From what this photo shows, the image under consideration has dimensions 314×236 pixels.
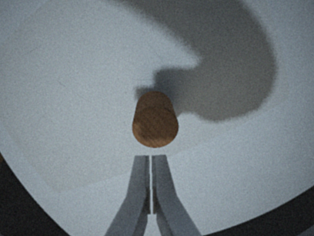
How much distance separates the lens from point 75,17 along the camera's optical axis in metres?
0.138

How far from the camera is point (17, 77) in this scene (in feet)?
0.517

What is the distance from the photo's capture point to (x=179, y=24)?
0.483 feet

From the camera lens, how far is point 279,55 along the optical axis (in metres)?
0.159

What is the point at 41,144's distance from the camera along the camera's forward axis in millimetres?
195

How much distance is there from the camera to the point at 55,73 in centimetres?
16.0

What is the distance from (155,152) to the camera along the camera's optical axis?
20.2 centimetres

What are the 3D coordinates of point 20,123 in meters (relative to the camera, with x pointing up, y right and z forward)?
(-0.010, -0.183, 0.182)

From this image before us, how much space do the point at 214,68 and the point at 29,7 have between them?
0.218 meters

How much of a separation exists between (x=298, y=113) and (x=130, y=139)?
23.5 cm

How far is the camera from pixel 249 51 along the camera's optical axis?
6.24 inches

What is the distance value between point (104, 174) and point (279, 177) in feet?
0.949

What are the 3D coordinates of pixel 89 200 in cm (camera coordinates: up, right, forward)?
(-13.3, -10.6, 24.1)

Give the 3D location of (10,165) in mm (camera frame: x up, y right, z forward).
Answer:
(-85, -249, 214)

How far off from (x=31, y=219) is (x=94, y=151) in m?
2.709

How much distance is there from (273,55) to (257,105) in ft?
0.207

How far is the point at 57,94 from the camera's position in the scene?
0.169 m
